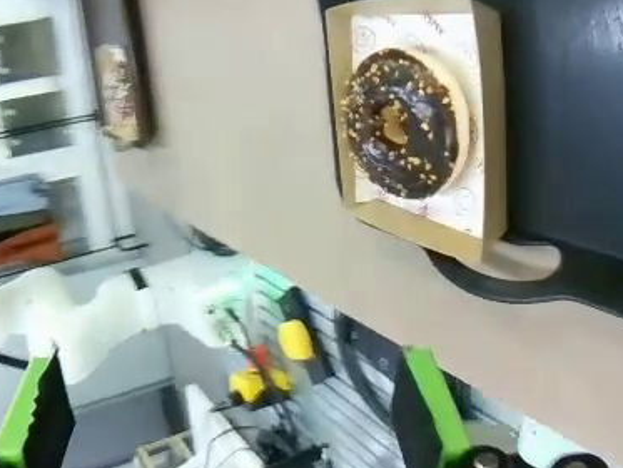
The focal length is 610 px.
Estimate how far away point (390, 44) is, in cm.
34.2
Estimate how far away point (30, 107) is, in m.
4.152
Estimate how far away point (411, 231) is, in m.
0.366
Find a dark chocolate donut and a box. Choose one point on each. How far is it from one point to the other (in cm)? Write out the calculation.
Dark chocolate donut: at (400, 112), depth ≈ 34.1 cm
Box: at (446, 29), depth ≈ 29.4 cm
Difference in the image plane ≈ 4.1 cm
Depth difference = 34.1 - 29.4 = 4.7 cm
Straight-line distance = √(difference in the image plane² + depth difference²) = √(4.1² + 4.7²) = 6.2 cm
